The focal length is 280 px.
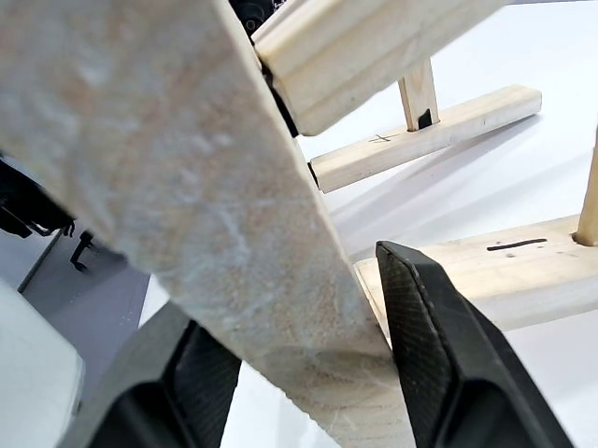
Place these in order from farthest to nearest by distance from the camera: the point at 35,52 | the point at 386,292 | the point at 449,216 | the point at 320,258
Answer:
1. the point at 449,216
2. the point at 386,292
3. the point at 320,258
4. the point at 35,52

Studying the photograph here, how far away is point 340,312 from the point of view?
0.201ft

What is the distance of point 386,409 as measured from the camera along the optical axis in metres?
0.083

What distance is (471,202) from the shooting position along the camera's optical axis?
0.200 meters

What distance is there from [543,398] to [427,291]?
0.027 metres

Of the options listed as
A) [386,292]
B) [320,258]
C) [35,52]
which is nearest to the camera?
[35,52]

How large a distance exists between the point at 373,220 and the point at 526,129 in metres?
0.144

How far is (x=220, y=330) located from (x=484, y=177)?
222 millimetres

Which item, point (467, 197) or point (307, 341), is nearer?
point (307, 341)

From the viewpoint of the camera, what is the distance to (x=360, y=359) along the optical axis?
69mm

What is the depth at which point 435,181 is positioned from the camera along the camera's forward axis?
228mm

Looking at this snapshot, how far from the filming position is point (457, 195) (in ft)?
0.688

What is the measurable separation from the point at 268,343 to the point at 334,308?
1.6cm

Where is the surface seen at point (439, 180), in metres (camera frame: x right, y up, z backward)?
(0.102, 0.045, -0.227)

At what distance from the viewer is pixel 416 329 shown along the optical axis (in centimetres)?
6.2

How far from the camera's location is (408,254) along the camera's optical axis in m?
0.072

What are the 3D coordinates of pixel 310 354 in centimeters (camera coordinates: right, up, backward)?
(0.0, -2.7, -6.5)

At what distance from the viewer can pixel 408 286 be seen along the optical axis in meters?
0.065

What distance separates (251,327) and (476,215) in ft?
0.590

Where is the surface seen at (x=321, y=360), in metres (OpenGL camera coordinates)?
(0.002, -0.029, -0.066)
